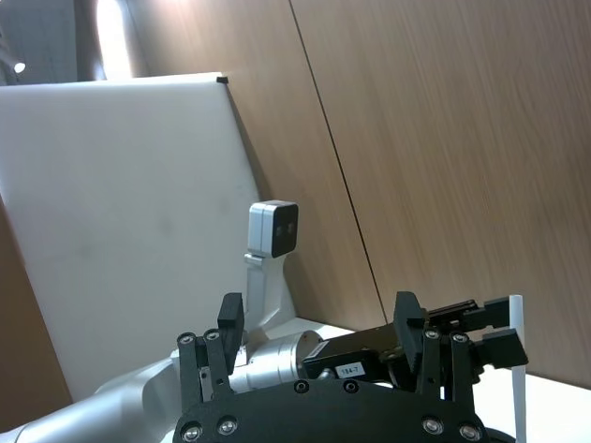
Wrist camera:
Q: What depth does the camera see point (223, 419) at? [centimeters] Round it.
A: It's 11 cm away.
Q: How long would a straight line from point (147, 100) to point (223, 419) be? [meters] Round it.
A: ~0.90 m
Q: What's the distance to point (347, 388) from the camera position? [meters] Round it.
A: Roughly 0.11 m from the viewpoint.
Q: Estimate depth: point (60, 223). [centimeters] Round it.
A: Maybe 76 cm.
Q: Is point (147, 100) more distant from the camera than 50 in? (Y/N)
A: N
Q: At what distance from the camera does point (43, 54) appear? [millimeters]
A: Estimated at 2371 mm.
